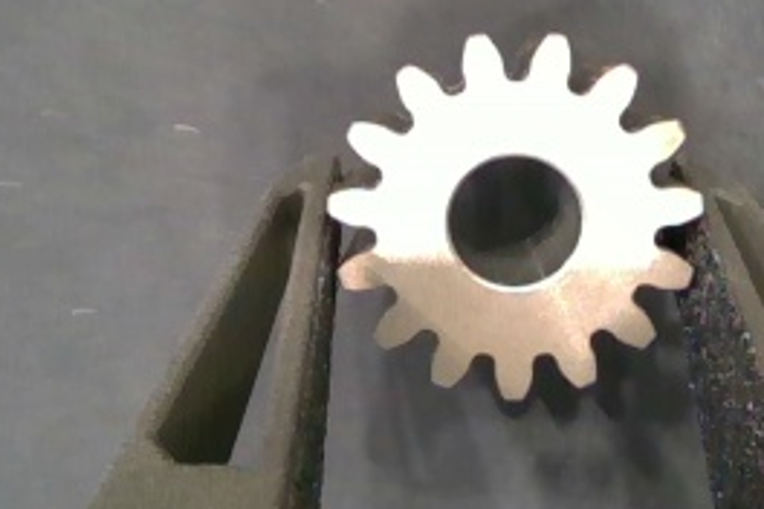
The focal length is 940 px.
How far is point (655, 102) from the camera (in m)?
0.142
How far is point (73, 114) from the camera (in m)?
0.143
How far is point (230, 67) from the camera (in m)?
0.142
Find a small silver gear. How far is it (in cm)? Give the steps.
Pixel: (510, 128)
Edge pixels: (482, 34), (543, 353)
Span in the image = √((543 − 482)² + (353 − 34)²) = 325 px
Physical span ≈ 3.8 cm
Depth = focal length × physical span ÷ span in the image = 940 × 3.8 ÷ 325 = 11.0 cm
